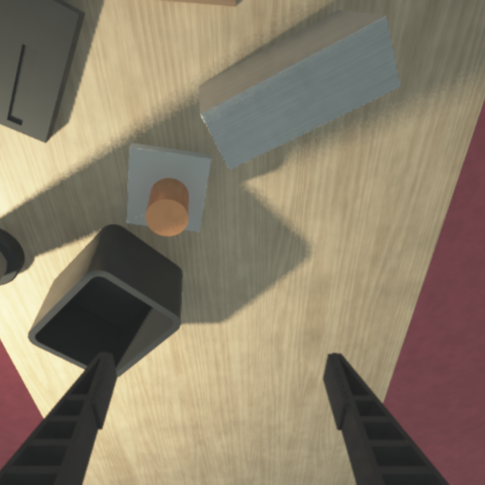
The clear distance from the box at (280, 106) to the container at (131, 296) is 0.177 meters.
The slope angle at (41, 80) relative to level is 0 deg.
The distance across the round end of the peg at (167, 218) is 0.046 meters.
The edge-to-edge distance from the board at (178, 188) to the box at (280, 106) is 0.029 meters.
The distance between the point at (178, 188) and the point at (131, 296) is 0.202 meters.
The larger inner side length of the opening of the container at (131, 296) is 0.137 meters.
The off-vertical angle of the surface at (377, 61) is 90 deg.
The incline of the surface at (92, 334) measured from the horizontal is 90 deg.
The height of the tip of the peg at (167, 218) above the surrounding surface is 0.055 meters.
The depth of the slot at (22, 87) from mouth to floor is 0.004 meters.
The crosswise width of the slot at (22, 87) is 0.015 meters.
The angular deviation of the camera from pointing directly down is 34 deg.
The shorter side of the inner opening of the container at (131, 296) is 0.116 meters.
